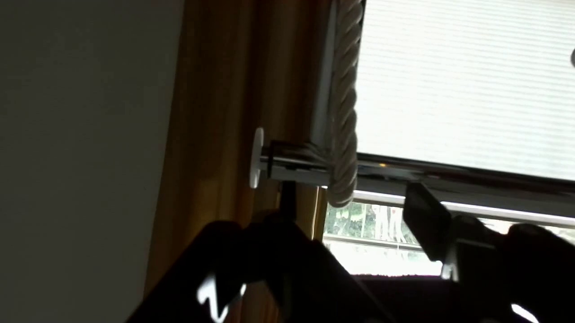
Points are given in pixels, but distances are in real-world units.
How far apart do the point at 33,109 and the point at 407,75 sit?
1221mm

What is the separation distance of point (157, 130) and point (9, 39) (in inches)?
21.08

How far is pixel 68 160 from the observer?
103.5 cm

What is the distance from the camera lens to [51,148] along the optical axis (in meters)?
1.033

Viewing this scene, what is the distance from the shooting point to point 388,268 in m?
1.205

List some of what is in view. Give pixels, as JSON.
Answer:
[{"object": "twisted cord", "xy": [345, 98]}]

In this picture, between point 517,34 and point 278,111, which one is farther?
point 517,34

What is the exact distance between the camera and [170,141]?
1018 millimetres

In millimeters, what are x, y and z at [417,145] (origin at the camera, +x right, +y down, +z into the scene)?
(437, -59, 1133)

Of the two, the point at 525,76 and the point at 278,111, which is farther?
the point at 525,76

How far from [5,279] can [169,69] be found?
82.5 centimetres

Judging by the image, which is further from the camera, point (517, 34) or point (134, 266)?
point (517, 34)

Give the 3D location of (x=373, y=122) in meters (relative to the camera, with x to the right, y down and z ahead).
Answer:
(0.287, -0.140, 1.137)

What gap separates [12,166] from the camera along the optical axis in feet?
3.362

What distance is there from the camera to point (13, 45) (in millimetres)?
1032

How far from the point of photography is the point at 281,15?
3.181ft

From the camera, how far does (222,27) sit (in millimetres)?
1041

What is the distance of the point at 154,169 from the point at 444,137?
3.184 ft
